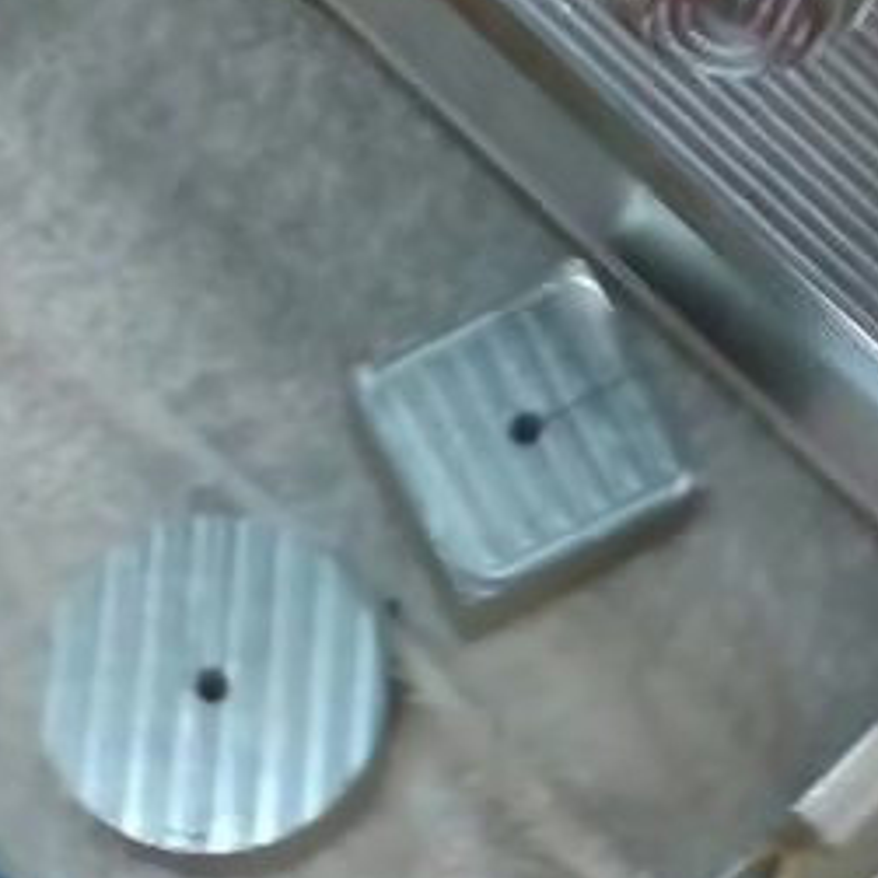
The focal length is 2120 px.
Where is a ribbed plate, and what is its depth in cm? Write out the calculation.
Position in the image: (215, 711)
Edge pixels: (54, 665), (390, 713)
Apparent size = √((390 - 54)² + (713 - 665)²) = 339 px
Real size ≈ 4.8 cm
Depth = focal length × real size / apparent size = 2120 × 4.8 / 339 = 30.0 cm
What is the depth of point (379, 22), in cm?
32.0
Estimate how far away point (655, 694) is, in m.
0.333
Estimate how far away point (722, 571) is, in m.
0.337
